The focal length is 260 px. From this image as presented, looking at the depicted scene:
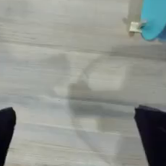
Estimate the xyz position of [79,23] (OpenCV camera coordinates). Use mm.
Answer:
(-6, -107, 481)

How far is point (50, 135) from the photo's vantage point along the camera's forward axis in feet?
1.627

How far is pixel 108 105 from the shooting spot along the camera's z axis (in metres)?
0.490

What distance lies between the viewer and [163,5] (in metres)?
0.391

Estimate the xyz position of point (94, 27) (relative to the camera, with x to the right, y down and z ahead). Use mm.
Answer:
(21, -100, 481)

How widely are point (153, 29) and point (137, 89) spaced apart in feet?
0.400

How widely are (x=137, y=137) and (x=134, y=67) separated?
0.131 meters

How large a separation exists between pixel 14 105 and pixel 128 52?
232mm

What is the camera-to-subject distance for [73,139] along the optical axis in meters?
0.496

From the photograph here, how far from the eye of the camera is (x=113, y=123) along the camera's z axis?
0.492 m

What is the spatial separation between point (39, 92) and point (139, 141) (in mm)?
208

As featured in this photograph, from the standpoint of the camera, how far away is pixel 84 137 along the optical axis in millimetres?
495

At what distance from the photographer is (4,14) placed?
0.482 metres

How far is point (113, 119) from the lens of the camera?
1.613 feet

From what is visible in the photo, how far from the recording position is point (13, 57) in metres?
0.487

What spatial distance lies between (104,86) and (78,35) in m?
0.106

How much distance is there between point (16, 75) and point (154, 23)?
256 mm

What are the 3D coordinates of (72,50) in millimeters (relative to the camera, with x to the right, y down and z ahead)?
(-19, -58, 484)
